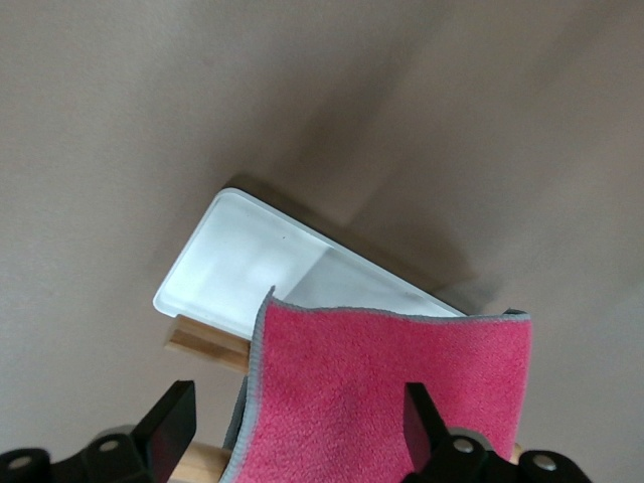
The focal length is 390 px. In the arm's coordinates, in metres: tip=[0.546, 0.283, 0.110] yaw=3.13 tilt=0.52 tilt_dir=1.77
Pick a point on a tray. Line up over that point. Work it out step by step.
Tray: at (252, 265)
Where the gripper would land: (299, 381)
Gap right in the image ≈ -0.025 m
Gap up in the image ≈ -0.014 m, ignoring height (the point only appears above the landing spot because of the viewpoint)
Image right, in the arm's axes = (cos(yaw), sin(yaw)) = (cos(3.13), sin(3.13)) = (-1.000, 0.012)
Image up, in the arm's axes = (-sin(yaw), cos(yaw)) = (-0.012, -1.000)
Move = gap right · image right + gap up · image up = -0.025 · (-1.000, 0.012) + (-0.014) · (-0.012, -1.000) = (0.025, 0.014) m
Target = tip + move = (0.546, 0.283) + (0.025, 0.014) = (0.571, 0.297) m
Distance to move = √(0.025² + 0.014²) = 0.029 m
Lined up before moving (within 0.02 m)? 0.029 ≥ 0.02, so no
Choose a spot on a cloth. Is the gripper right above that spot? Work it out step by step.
Cloth: at (393, 387)
Where the gripper would land: (299, 381)
Gap right in the image ≈ 0.047 m
Gap up in the image ≈ -0.026 m
Image right, in the arm's axes = (cos(yaw), sin(yaw)) = (cos(3.13), sin(3.13)) = (-1.000, 0.012)
Image up, in the arm's axes = (-sin(yaw), cos(yaw)) = (-0.012, -1.000)
Move = gap right · image right + gap up · image up = 0.047 · (-1.000, 0.012) + (-0.026) · (-0.012, -1.000) = (-0.047, 0.027) m
Target = tip + move = (0.546, 0.283) + (-0.047, 0.027) = (0.499, 0.310) m
Distance to move = √((-0.047)² + 0.027²) = 0.054 m
Lined up (within 0.02 m)? 0.054 ≥ 0.02, so no
